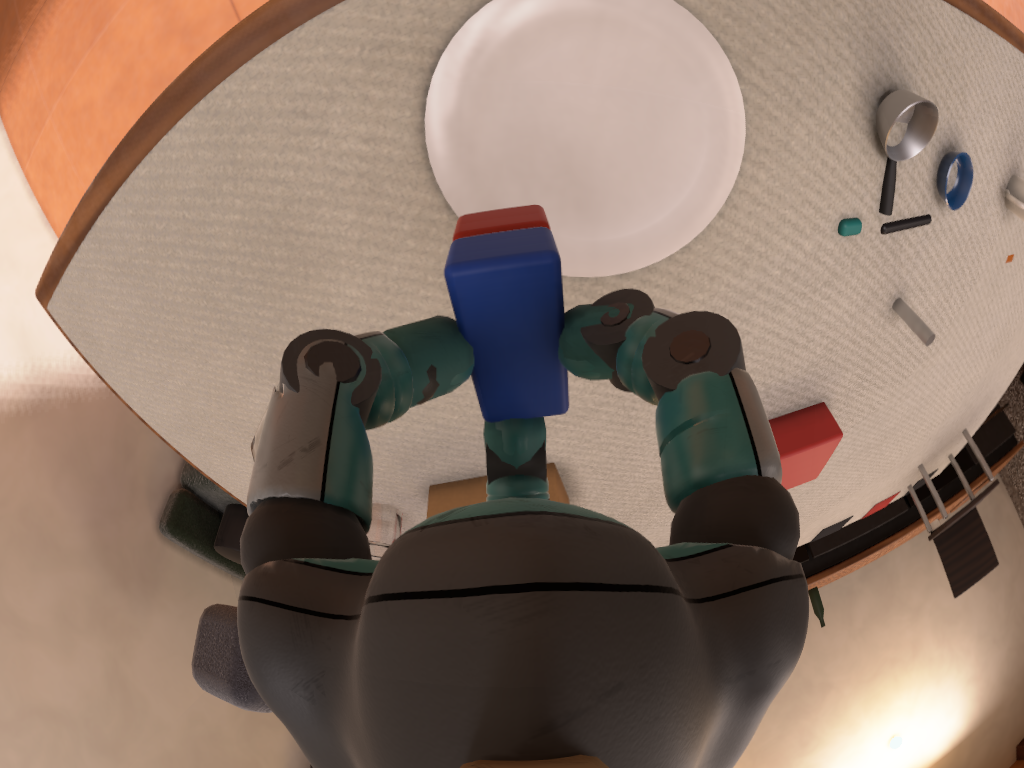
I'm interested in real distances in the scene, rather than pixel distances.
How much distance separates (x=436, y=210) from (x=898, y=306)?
0.662 metres

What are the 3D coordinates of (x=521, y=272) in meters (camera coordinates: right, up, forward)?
(0.002, 0.027, 0.093)

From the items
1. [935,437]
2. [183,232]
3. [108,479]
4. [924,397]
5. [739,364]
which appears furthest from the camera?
[108,479]

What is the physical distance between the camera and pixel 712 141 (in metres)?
0.260

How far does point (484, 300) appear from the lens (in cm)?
9.8

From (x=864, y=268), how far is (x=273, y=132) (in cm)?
68.5

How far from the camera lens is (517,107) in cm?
25.1

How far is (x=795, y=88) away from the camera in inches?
8.34

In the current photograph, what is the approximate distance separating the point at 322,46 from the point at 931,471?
7.832 ft

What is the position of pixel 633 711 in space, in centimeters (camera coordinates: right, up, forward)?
(1.0, -2.8, 2.3)

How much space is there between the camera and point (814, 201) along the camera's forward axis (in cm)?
29.3

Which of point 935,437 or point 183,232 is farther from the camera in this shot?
point 935,437

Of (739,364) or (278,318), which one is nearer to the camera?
(739,364)

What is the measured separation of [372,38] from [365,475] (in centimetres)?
32.0

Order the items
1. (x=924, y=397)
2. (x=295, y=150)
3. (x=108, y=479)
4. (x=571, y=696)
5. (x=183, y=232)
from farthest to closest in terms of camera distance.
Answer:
(x=108, y=479) → (x=924, y=397) → (x=183, y=232) → (x=295, y=150) → (x=571, y=696)

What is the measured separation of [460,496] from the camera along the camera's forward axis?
606mm

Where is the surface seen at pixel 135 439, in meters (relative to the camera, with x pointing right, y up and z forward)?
(-1.808, -0.267, 1.214)

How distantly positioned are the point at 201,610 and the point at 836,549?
364.7cm

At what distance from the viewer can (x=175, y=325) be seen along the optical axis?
1.204 ft

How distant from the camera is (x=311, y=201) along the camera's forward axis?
0.959ft

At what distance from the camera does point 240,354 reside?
41.2cm

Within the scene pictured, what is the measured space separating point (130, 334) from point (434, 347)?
1.977 ft

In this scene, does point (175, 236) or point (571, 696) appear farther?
point (175, 236)
